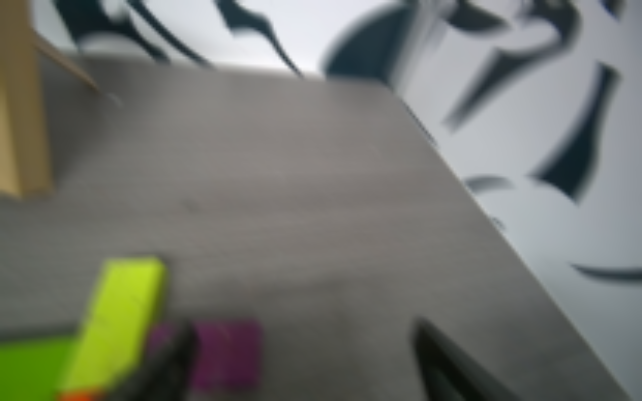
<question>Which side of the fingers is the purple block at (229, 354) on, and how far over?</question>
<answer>left 4.4 cm</answer>
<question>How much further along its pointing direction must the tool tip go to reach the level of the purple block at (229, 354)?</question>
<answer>around 1.1 cm</answer>
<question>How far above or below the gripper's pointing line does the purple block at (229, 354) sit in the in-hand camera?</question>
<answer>down 3.5 cm</answer>
